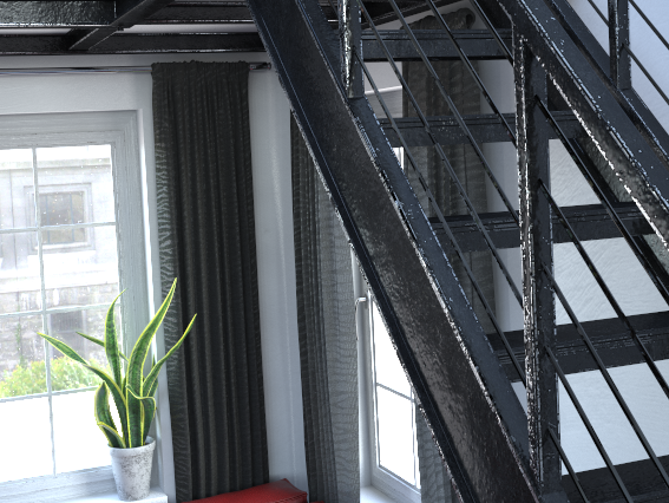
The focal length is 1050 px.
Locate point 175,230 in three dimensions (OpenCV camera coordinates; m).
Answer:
(-0.64, -0.08, 4.21)

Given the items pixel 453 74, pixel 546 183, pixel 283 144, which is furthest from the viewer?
pixel 283 144

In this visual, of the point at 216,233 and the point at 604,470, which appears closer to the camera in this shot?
the point at 604,470

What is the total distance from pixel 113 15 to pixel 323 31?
1.57 meters

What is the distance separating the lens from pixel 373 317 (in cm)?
421

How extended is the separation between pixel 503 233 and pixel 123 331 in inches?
116

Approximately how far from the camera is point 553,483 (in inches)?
52.5

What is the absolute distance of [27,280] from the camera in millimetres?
4267

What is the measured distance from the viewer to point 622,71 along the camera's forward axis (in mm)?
1991

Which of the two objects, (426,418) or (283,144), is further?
(283,144)

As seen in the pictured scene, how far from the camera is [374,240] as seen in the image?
176 cm

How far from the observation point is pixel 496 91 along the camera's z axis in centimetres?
296

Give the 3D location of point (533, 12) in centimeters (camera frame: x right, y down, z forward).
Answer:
(24, -29, 125)

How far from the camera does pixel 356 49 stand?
1771 mm

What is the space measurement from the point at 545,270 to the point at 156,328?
2949 millimetres

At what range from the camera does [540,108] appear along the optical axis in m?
1.27

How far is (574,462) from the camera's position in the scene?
2.77 meters

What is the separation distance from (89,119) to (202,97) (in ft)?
1.60

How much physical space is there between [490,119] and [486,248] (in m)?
0.30

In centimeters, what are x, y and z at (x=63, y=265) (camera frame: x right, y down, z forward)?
(-112, 6, 432)

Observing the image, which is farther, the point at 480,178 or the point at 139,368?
the point at 139,368

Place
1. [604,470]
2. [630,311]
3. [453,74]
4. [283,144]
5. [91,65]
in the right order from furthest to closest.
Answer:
1. [283,144]
2. [91,65]
3. [453,74]
4. [630,311]
5. [604,470]

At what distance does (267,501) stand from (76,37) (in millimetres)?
1973
